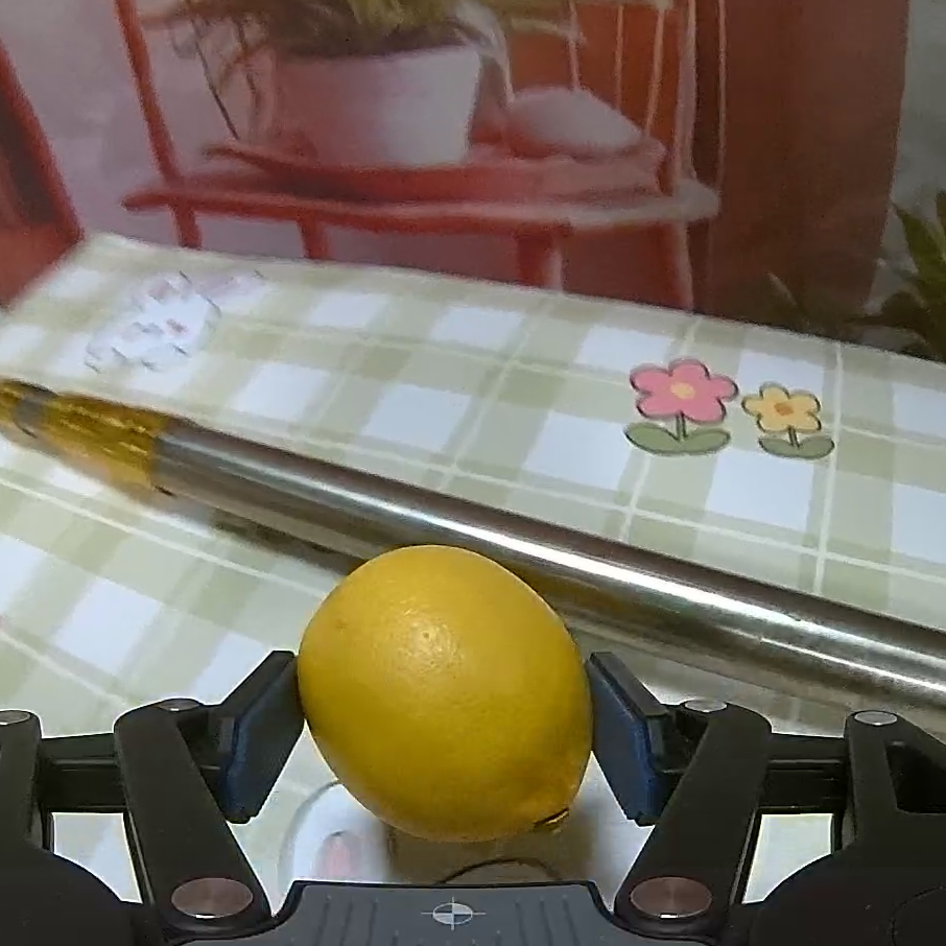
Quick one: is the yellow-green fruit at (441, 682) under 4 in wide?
yes
